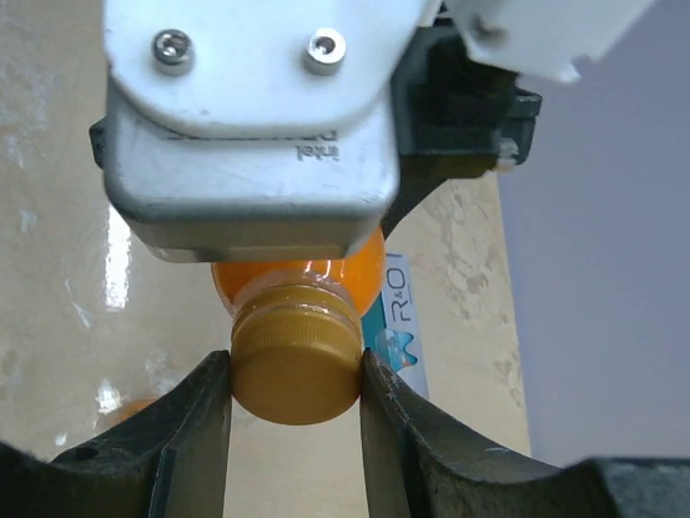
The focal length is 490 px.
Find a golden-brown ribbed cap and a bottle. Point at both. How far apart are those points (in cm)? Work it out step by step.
Golden-brown ribbed cap: pixel (297, 340), depth: about 13.3 cm
Bottle: pixel (297, 311), depth: about 13.9 cm
Offset across the image: about 0.8 cm
Depth offset = 13.9 - 13.3 = 0.6 cm
Total distance = sqrt(offset across the image^2 + depth offset^2) = sqrt(0.8^2 + 0.6^2) = 1.0 cm
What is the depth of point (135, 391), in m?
0.426
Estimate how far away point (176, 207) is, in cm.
6.7
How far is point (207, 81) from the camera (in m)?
0.065
